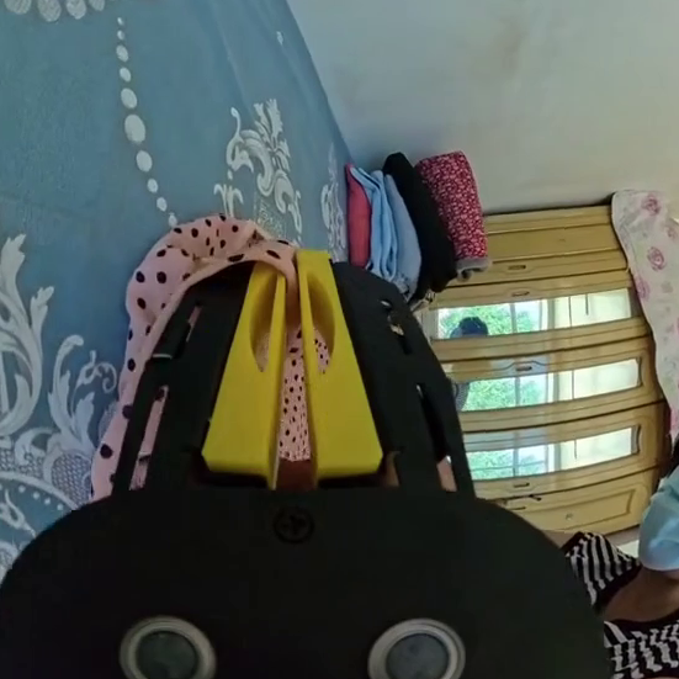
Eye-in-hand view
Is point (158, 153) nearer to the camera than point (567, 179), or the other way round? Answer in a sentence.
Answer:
I'd say point (158, 153).
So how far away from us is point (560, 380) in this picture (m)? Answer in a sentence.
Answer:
I'd say 1.68 m.
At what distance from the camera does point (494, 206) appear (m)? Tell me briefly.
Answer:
Maybe 1.66 m.
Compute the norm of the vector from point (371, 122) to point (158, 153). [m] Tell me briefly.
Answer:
Roughly 0.90 m in a straight line.
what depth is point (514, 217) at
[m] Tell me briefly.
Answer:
Depth: 1.67 m.
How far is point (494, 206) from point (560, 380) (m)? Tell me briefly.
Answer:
About 0.98 m apart.
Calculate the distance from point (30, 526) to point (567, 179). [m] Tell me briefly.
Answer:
~1.94 m
